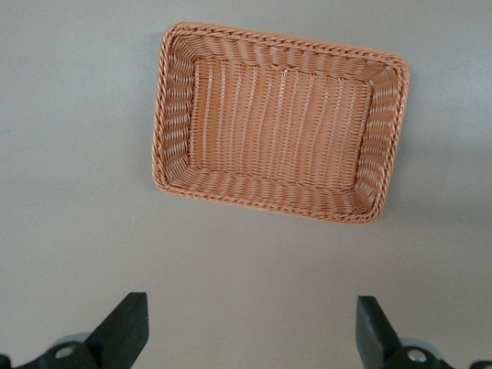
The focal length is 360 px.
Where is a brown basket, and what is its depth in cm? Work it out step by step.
Position in the image: (275, 122)
Edges: (155, 103), (397, 143)
Span in pixels = √((397 − 155)² + (143 − 103)²) = 245 px
True span ≈ 34.6 cm
Distance = focal length × true span / span in pixels = 360 × 34.6 / 245 = 50.8 cm
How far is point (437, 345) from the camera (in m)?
0.62
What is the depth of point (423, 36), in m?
0.52
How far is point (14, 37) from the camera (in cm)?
54.5
